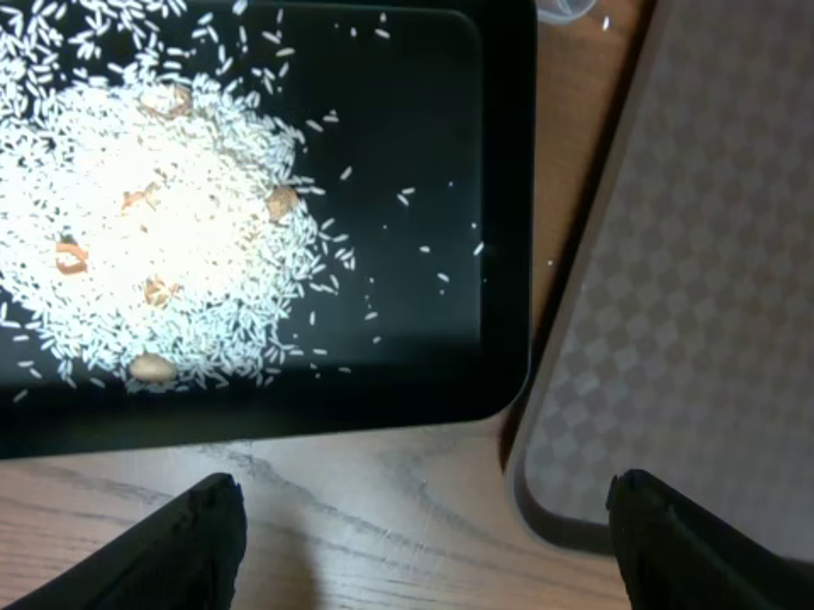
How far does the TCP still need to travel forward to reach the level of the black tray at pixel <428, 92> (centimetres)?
19.1

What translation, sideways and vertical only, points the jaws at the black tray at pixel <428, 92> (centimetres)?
right: 0.3, up: 5.0

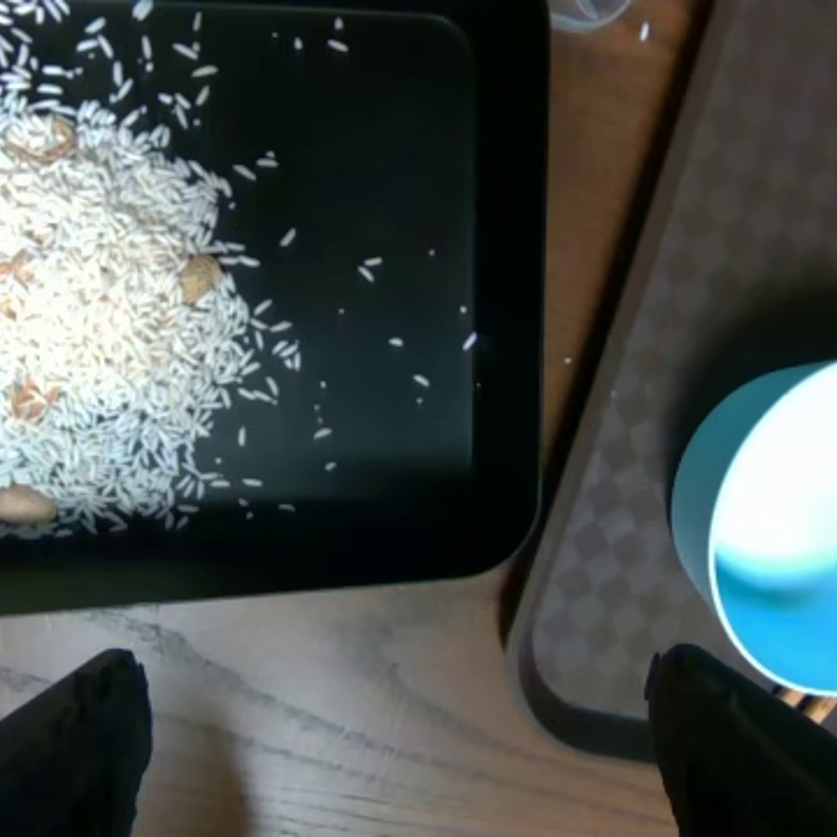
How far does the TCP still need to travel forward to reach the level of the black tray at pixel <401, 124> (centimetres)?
19.1

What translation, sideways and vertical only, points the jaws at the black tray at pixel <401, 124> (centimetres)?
right: 0.3, up: 5.1

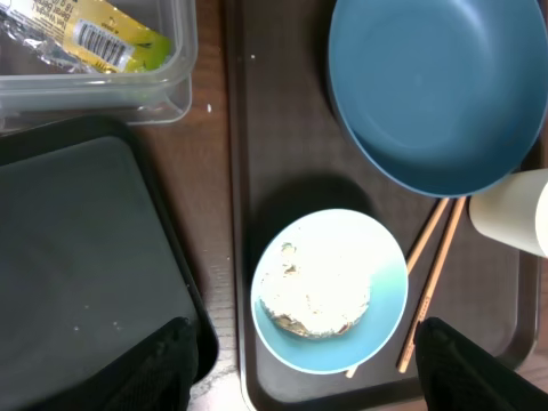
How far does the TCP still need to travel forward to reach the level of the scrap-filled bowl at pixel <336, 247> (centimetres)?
18.2

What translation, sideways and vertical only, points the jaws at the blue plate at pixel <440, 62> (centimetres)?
right: 12.1, up: 4.3

